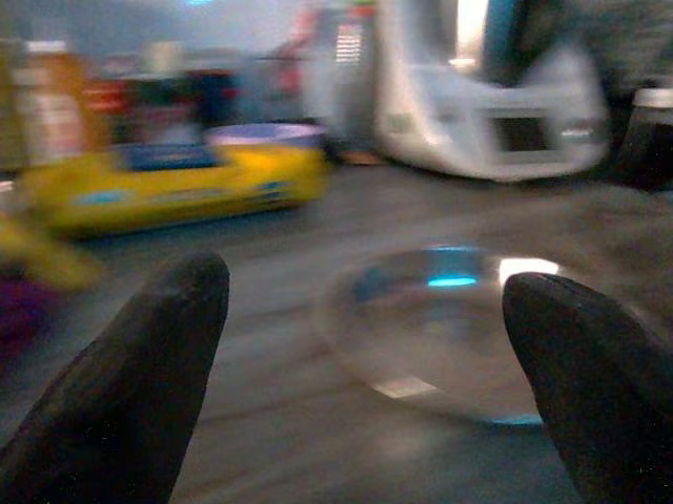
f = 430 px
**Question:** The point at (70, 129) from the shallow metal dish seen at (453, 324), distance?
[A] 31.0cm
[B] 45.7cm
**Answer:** [B]

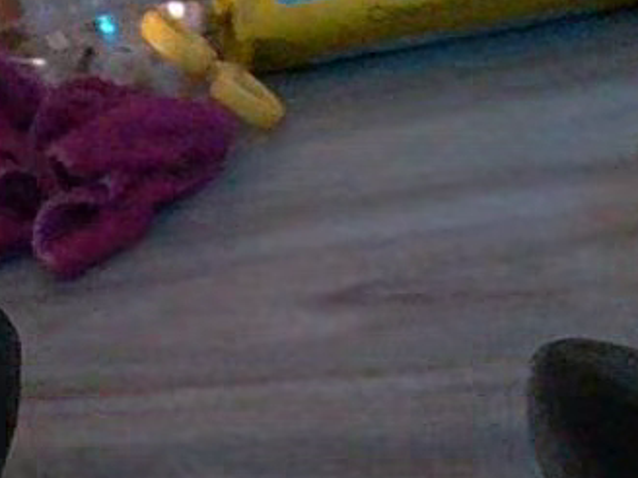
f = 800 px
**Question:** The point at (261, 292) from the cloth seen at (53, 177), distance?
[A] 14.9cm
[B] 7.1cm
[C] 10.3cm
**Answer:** [C]

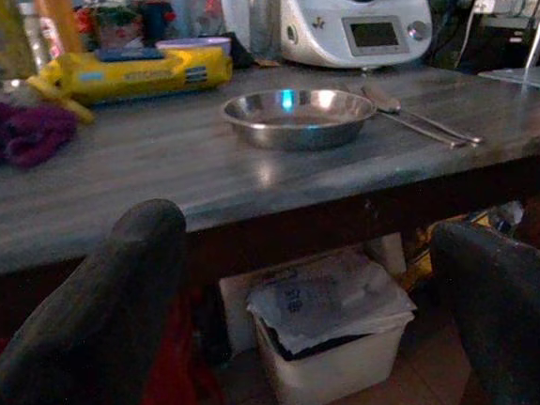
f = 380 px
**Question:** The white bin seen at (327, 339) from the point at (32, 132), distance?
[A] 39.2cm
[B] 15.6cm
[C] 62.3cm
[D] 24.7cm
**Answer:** [C]

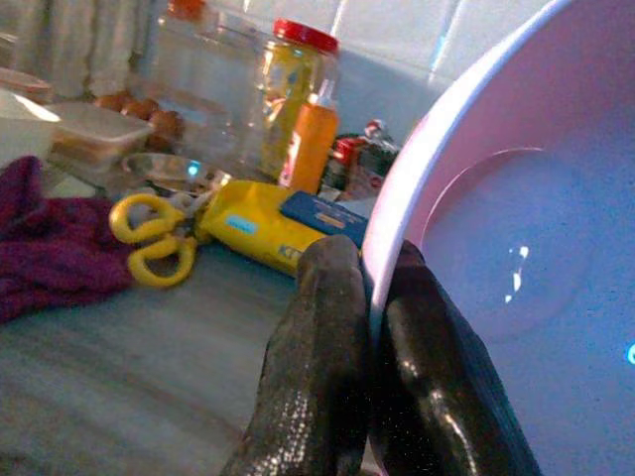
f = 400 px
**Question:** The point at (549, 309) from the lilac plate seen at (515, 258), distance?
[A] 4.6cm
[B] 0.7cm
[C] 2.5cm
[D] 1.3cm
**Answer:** [C]

